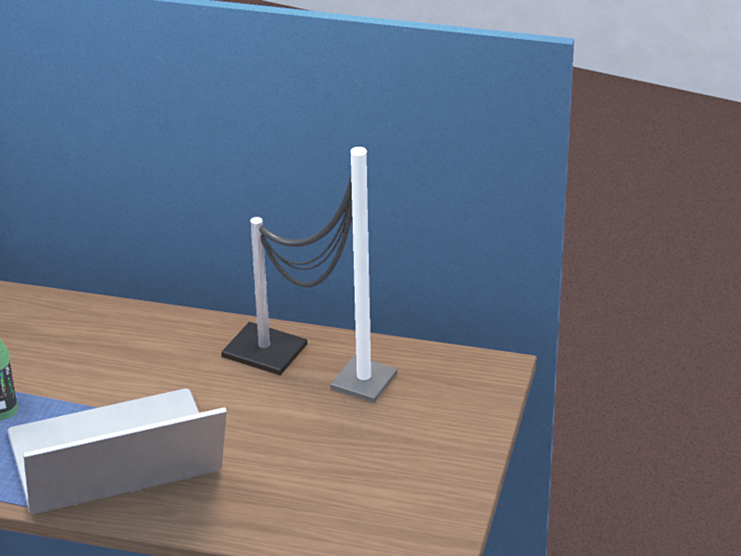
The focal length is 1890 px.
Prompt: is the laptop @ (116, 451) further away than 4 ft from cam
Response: Yes.

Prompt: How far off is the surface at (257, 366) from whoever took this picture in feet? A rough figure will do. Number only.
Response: 10

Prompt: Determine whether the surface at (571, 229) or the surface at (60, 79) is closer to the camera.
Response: surface at (60, 79)

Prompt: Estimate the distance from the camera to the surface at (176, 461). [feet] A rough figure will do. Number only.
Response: 9

